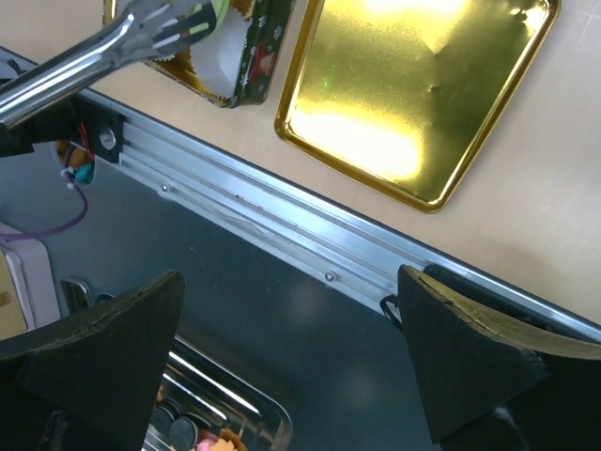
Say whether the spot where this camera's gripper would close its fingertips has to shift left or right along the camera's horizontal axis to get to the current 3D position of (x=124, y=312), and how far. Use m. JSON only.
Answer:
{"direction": "left", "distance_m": 0.043}

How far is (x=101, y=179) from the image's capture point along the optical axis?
533 millimetres

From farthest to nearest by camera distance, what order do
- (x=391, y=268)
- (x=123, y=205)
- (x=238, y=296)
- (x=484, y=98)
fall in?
(x=123, y=205) > (x=238, y=296) > (x=391, y=268) > (x=484, y=98)

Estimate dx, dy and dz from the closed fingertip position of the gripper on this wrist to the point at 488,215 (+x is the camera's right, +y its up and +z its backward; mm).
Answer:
(159, 30, -155)

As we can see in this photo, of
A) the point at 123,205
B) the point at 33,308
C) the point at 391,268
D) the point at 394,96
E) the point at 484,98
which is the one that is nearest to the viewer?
the point at 484,98

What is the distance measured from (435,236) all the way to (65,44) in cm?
51.1

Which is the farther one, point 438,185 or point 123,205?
point 123,205

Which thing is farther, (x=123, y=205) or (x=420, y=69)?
(x=123, y=205)

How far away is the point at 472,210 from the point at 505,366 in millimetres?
263

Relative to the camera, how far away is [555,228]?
0.284 m

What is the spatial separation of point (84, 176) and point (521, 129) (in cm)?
55.8

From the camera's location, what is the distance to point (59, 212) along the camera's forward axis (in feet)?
2.017

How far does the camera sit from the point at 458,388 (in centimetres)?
9.1

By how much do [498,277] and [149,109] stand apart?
41.8 cm

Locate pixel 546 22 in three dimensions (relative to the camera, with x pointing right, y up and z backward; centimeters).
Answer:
(16.3, 13.8, -24.5)

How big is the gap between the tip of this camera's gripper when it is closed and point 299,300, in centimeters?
28.7

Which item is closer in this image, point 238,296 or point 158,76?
point 158,76

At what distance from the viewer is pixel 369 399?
1.402ft

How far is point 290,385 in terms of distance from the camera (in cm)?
48.3

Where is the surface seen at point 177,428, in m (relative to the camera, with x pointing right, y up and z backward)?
(-0.183, -0.293, -0.537)

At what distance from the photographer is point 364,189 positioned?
13.68 inches

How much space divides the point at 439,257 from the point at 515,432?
0.926 ft

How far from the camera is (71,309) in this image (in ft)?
2.263

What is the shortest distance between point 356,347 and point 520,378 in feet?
1.196

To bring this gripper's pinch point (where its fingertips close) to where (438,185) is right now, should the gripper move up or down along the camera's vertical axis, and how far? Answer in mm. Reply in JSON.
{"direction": "up", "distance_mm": 55}

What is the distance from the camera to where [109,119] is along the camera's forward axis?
470mm

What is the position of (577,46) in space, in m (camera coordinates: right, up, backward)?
(0.183, 0.121, -0.243)
